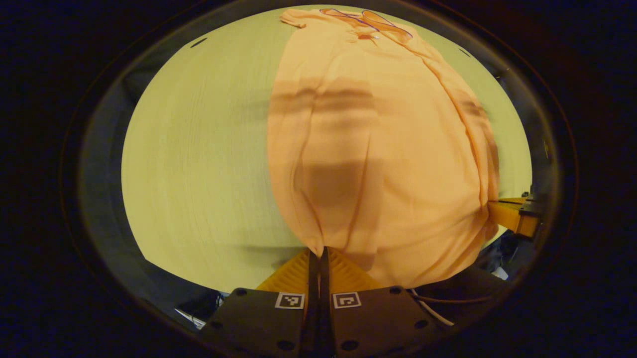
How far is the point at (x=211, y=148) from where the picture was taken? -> The point at (x=211, y=148) sits about 13.8 centimetres away.
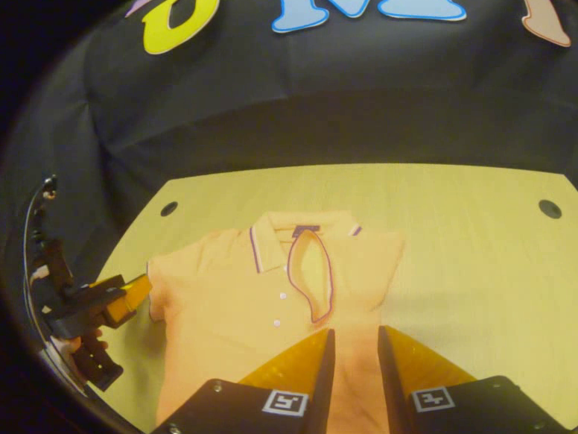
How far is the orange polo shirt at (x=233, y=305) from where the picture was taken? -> The orange polo shirt at (x=233, y=305) sits about 30.2 centimetres away.
